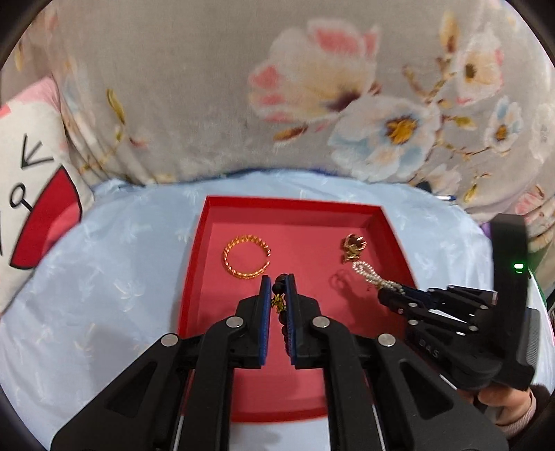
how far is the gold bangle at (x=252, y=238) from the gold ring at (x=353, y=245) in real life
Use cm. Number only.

13

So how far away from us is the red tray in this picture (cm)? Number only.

29

